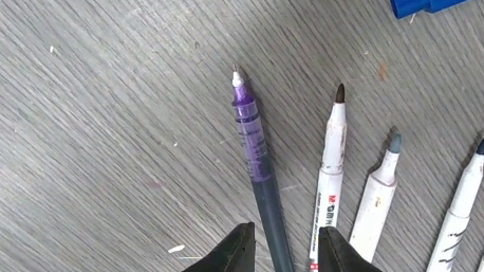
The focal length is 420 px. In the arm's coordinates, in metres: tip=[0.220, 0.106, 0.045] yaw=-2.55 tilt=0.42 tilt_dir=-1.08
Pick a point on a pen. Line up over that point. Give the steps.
Pen: at (248, 123)
Spot straight below the gripper: (282, 187)
Gap right in the picture ≈ -0.013 m
Gap up in the picture ≈ 0.033 m
Picture right, in the arm's axes = (cos(yaw), sin(yaw)) = (cos(-2.55), sin(-2.55)) = (-0.830, -0.558)
Picture up, in the arm's axes = (-sin(yaw), cos(yaw)) = (0.558, -0.830)
Move = gap right × picture right + gap up × picture up = -0.013 × (-0.830, -0.558) + 0.033 × (0.558, -0.830) = (0.029, -0.020) m
Goal = tip + move = (0.220, 0.106) + (0.029, -0.020) = (0.249, 0.086) m
Length of the move = √(0.029² + (-0.020)²) = 0.035 m
Lined up already (within 0.02 m)? 0.035 ≥ 0.02, so no
